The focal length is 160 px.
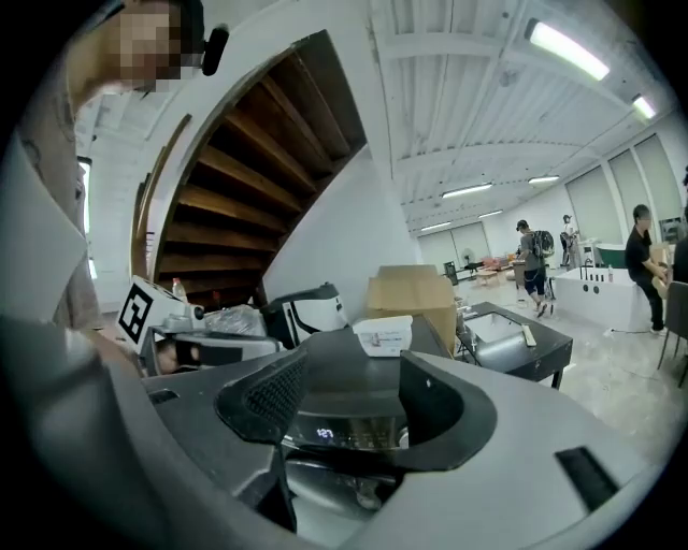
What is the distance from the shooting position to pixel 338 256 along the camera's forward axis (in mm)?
1751

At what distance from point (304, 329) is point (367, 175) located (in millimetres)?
1703

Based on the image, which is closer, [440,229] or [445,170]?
[445,170]

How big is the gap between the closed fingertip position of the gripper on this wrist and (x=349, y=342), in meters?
0.559

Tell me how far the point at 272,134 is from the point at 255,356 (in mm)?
1428

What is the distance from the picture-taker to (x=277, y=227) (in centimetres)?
161.9

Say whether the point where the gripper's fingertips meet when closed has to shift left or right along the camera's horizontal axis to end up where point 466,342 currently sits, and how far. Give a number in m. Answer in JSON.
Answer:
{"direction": "right", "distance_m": 0.719}

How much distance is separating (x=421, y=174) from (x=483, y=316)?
265.1 cm

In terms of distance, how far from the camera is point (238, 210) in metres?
1.114

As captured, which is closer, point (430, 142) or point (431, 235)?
point (430, 142)

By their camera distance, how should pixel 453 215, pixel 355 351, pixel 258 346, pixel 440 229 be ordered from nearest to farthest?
pixel 258 346 → pixel 355 351 → pixel 453 215 → pixel 440 229

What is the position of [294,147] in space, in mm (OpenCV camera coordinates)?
(-460, -1046, 1105)

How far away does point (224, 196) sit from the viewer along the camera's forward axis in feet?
3.212

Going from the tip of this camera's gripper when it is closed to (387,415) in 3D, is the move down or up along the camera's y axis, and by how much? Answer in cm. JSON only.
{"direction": "down", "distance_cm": 19.1}

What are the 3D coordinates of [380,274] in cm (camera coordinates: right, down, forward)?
(30.1, 0.5, 159.4)

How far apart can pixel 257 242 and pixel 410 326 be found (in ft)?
5.522

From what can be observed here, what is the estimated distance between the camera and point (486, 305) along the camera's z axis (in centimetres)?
123.8

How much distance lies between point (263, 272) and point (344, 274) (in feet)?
3.408

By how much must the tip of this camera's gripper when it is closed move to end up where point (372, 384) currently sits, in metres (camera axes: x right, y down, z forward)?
(0.058, 0.197, 0.219)

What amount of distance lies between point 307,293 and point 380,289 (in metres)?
0.594

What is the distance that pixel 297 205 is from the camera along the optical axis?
1.624m

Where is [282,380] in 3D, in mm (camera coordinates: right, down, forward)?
(-33, 53, 68)

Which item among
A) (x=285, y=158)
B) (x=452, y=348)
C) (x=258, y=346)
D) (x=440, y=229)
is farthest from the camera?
(x=440, y=229)

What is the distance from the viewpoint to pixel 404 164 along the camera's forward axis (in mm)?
2065

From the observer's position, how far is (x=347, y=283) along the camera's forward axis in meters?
1.755

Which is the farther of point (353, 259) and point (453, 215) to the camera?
point (453, 215)

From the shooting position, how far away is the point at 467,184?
298.2 cm
